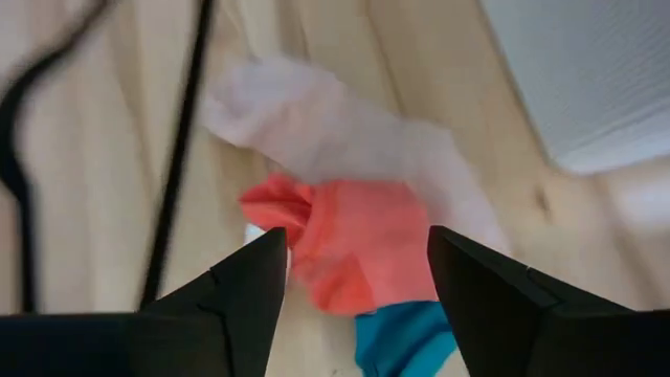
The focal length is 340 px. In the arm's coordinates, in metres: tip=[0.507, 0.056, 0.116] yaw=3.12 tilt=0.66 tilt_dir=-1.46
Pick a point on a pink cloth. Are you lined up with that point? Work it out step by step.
Pink cloth: pixel (365, 251)
Where the gripper would land if lowered vertically: (366, 267)
Error right in the image ≈ 0.000 m
Error up in the image ≈ 0.009 m
Image right, in the arm's axes = (cos(yaw), sin(yaw)) = (cos(3.12), sin(3.12)) = (-1.000, 0.022)
Image up, in the arm's axes = (-sin(yaw), cos(yaw)) = (-0.022, -1.000)
Move = error right · image right + error up · image up = 0.000 · (-1.000, 0.022) + 0.009 · (-0.022, -1.000) = (0.000, -0.009) m
New position = tip + move = (0.507, 0.056) + (0.000, -0.009) = (0.507, 0.047) m
Length of the move = √(0.000² + (-0.009)²) = 0.009 m
Lined up (within 0.02 m)? 0.009 < 0.02, so yes
